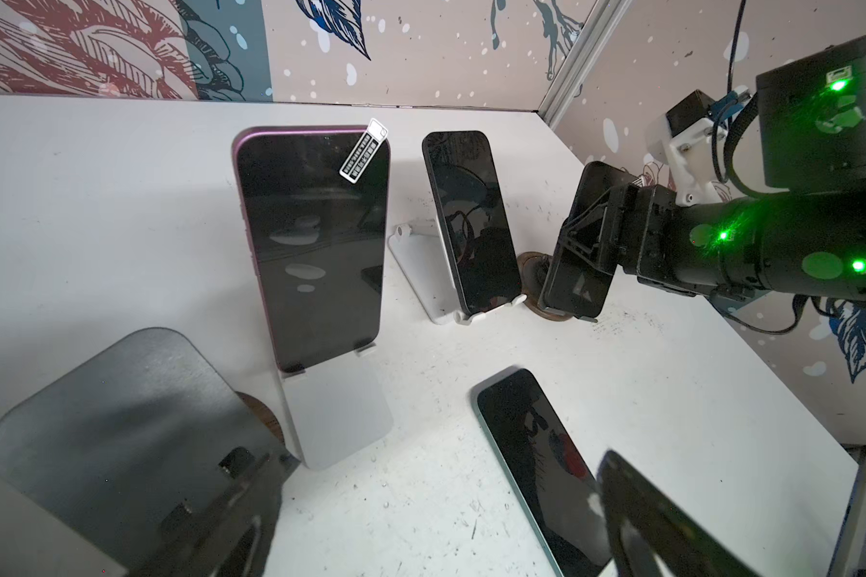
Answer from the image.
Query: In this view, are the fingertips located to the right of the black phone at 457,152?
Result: No.
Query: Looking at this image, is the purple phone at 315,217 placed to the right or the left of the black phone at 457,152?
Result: Left.
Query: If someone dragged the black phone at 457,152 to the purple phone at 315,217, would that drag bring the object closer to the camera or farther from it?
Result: Closer.
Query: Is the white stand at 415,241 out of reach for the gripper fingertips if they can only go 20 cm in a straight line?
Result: Yes.
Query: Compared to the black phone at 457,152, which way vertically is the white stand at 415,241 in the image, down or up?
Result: Down.
